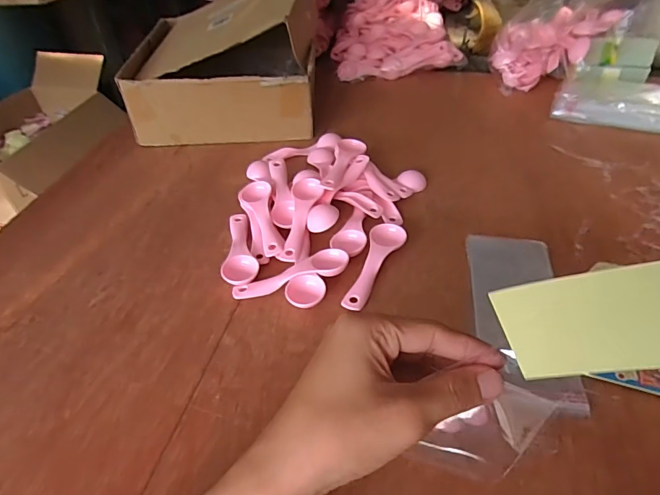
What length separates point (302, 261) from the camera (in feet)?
1.432

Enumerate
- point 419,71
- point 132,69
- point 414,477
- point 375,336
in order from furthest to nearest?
1. point 419,71
2. point 132,69
3. point 414,477
4. point 375,336

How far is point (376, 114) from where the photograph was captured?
701mm

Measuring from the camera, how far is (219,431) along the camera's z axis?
32.6 cm

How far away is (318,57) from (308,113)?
0.308 meters

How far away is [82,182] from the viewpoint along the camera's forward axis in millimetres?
587

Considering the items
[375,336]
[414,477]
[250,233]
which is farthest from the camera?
[250,233]

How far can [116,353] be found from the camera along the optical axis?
38.4 cm

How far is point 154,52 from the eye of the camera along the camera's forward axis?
2.343 feet

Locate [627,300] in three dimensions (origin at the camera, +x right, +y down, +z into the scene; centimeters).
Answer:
(12.1, 2.2, 18.7)

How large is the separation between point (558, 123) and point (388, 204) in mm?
326

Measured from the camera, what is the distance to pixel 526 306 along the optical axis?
0.653ft

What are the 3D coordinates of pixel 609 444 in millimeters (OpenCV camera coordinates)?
(193, 137, 317)

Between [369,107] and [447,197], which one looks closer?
[447,197]

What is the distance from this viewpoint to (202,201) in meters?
0.551

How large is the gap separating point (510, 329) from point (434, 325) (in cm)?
4.6

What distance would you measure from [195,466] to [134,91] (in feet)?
1.650

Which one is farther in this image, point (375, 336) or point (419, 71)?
point (419, 71)

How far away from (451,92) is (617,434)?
0.577 metres

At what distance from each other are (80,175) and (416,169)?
46.3 centimetres

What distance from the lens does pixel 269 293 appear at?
0.424 meters

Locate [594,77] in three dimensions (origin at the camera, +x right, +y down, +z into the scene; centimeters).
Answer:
(41.5, -26.7, 71.7)

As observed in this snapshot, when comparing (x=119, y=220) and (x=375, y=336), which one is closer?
(x=375, y=336)
